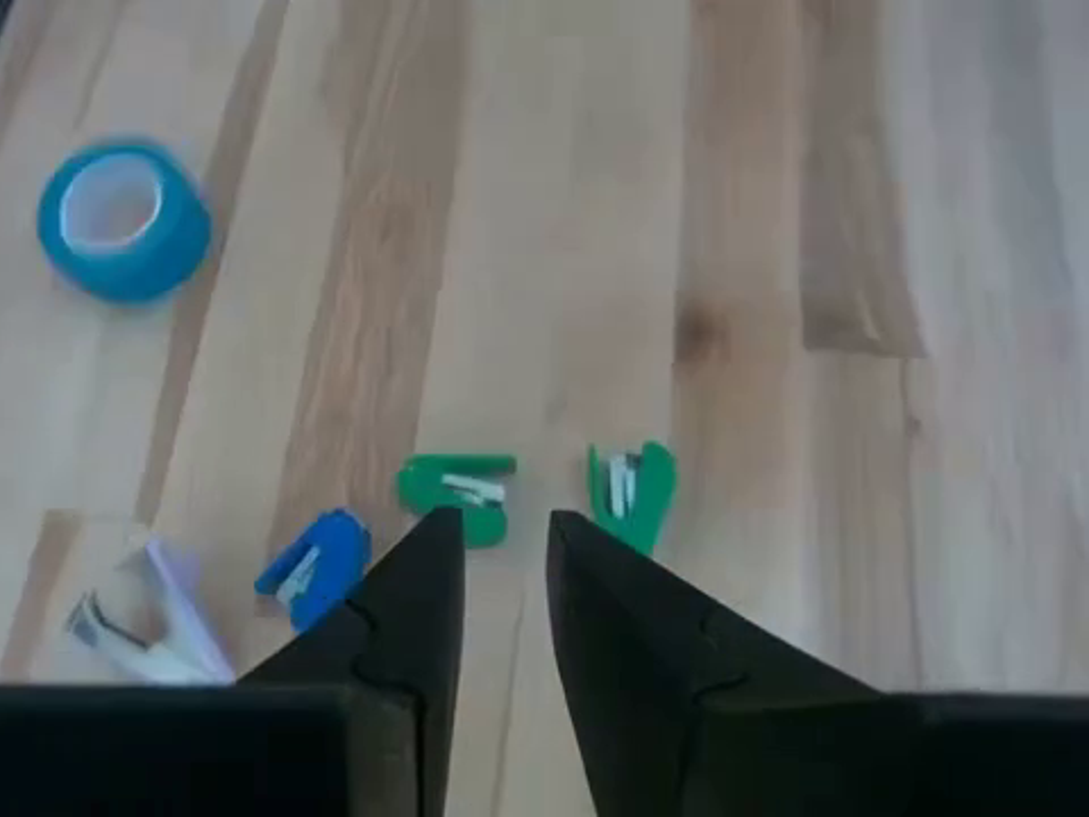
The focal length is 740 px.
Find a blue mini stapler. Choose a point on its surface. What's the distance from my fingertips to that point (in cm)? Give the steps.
Where the fingertips would meet: pixel (510, 538), depth ≈ 10.9 cm
Blue mini stapler: pixel (311, 577), depth ≈ 23.7 cm
Ahead = object depth - fingertip depth = 23.7 - 10.9 = 12.8 cm
Right of the fingertips ≈ -5.1 cm
Down from the fingertips ≈ 3.4 cm
Distance = sqrt(ahead^2 + right^2 + down^2) = sqrt(12.8^2 + (-5.1)^2 + 3.4^2) = 14.2 cm
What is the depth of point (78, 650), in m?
0.255
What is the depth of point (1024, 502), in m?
0.231
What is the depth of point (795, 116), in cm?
28.4
